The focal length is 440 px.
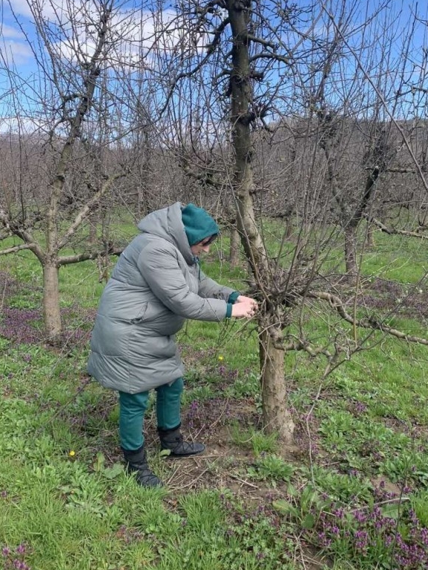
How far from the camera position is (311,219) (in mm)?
2524

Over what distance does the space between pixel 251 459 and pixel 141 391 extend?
1033 millimetres

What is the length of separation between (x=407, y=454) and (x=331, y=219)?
1945 millimetres

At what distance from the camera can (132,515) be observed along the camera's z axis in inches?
111

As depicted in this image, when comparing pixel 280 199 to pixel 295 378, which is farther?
pixel 295 378

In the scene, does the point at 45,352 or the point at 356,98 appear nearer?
the point at 356,98

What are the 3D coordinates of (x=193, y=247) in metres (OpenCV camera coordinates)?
(-0.13, -0.25, 2.87)

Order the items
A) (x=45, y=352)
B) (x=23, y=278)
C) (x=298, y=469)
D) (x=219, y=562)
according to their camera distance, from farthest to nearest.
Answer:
(x=23, y=278) > (x=45, y=352) > (x=298, y=469) > (x=219, y=562)

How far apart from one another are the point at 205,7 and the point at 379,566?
3.69 metres

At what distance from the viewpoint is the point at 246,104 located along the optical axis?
10.2 feet

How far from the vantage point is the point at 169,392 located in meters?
3.30

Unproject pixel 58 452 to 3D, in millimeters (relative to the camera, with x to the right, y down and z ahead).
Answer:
(-1187, 1273, 3481)

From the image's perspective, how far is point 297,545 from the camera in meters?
2.56

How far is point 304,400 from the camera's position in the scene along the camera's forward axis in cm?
422

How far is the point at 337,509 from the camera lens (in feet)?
8.99

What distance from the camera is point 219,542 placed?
102 inches

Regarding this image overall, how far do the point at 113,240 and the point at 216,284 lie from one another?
2323 mm

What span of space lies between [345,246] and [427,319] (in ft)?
14.5

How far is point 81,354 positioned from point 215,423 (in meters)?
2.35

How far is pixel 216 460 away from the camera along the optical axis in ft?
11.1

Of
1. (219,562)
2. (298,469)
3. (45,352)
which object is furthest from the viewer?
(45,352)

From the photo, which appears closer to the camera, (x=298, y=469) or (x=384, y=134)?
(x=298, y=469)

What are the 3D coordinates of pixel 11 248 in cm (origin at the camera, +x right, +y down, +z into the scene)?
(-259, -48, 570)
